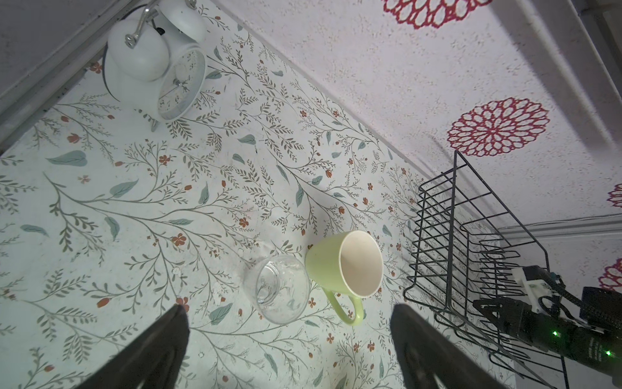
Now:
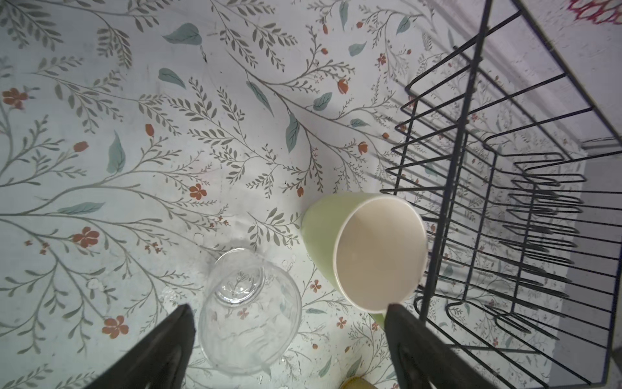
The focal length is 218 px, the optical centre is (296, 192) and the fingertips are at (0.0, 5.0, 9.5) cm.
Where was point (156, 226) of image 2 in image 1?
[217, 239]
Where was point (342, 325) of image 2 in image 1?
[331, 340]
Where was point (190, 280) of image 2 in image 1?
[232, 280]
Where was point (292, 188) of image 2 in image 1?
[298, 229]
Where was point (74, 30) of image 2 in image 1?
[198, 133]
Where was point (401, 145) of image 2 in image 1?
[365, 212]
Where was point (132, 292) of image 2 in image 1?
[196, 281]
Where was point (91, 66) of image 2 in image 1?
[201, 149]
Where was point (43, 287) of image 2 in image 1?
[149, 267]
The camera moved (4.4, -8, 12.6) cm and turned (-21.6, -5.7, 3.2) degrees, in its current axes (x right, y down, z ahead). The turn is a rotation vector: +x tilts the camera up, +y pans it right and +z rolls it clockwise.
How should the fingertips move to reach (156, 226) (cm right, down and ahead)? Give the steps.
In image 1: (217, 239)
Lens distortion: small
Without the rotation = (217, 239) rotated by (21.6, 5.7, -3.2) degrees = (242, 159)
Disparity in x = 242 - 156 = 86 px
Pixels from centre = 242 - 296 = -54 px
Depth = (focal length × move right - pixels from centre × move ahead) / disparity = (218 × 4.4 - (-54) × 12.6) / 86 = (959.2 - (-680.4)) / 86 = 1639.6 / 86 = 19.1 cm
Right of the camera ≈ -12.2 cm
Down from the camera ≈ 2.7 cm
Offset = (right, down, depth) - fingertips = (-12.2, 2.7, 19.1) - (0.0, 5.0, 9.5) = (-12.2, -2.3, 9.6) cm
Between the fingers? no
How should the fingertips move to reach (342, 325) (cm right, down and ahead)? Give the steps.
In image 1: (331, 340)
Lens distortion: small
Without the rotation = (331, 340) rotated by (21.6, 5.7, -3.2) degrees = (352, 240)
Disparity in y = 240 - 325 = -85 px
Pixels from centre = 240 - 192 = 48 px
Depth = (focal length × move down - pixels from centre × move ahead) / disparity = (218 × (-8) - 48 × 12.6) / (-85) = (-1744 - 604.8) / (-85) = -2348.8 / (-85) = 27.6 cm
Right of the camera ≈ 5.9 cm
Down from the camera ≈ 15.8 cm
Offset = (right, down, depth) - fingertips = (5.9, 15.8, 27.6) - (0.0, 5.0, 9.5) = (5.9, 10.8, 18.1) cm
Between the fingers? no
